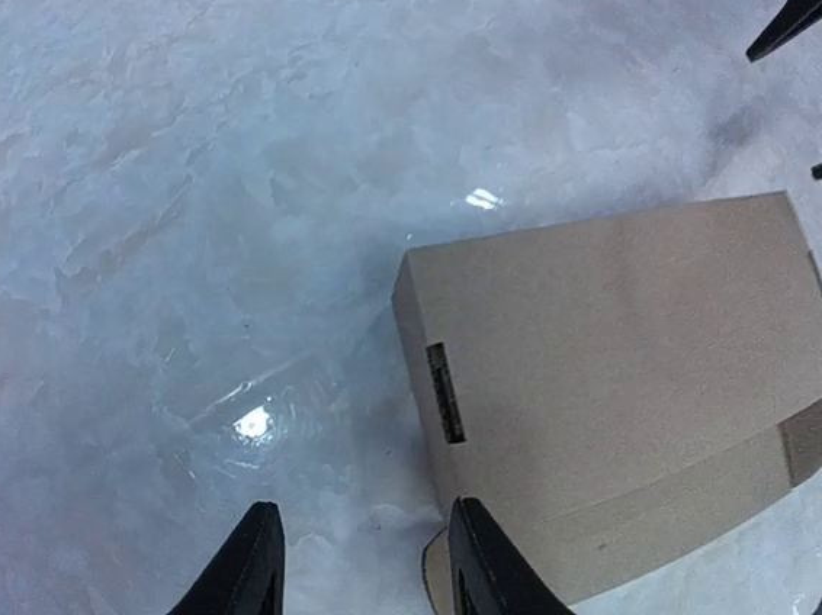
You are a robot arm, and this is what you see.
Is the tool tip left of the box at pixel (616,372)? (yes/no)
yes
How far in front of the tool tip does the box sit along the tool axis, ignoring sideways offset in cm?
5.4
